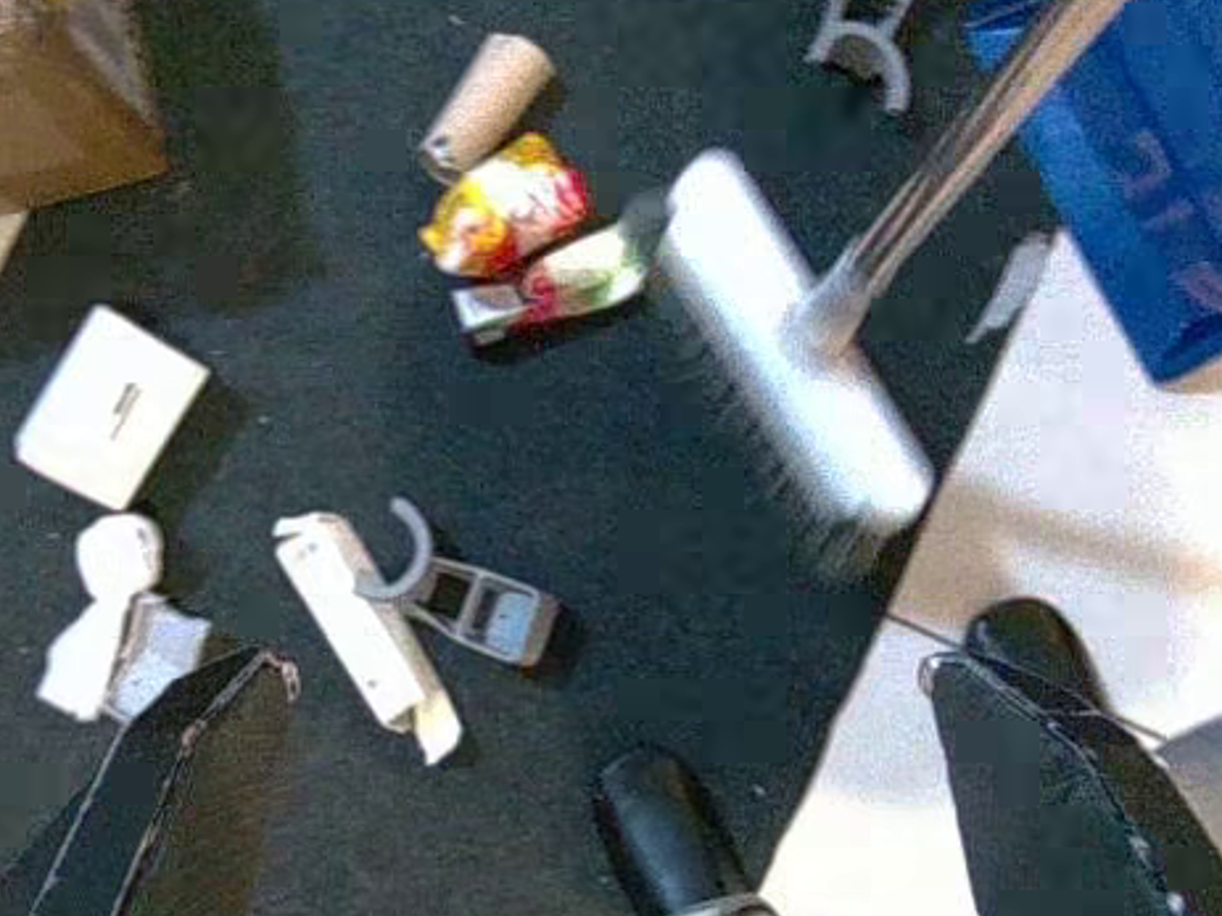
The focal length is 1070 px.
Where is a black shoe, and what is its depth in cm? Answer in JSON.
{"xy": [666, 840], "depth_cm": 63.3}
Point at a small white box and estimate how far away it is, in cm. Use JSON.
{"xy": [120, 392], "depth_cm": 63.6}
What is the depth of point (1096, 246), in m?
0.645
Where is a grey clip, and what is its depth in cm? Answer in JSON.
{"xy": [494, 616], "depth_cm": 64.3}
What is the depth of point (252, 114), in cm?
69.1
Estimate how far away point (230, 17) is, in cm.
69.5
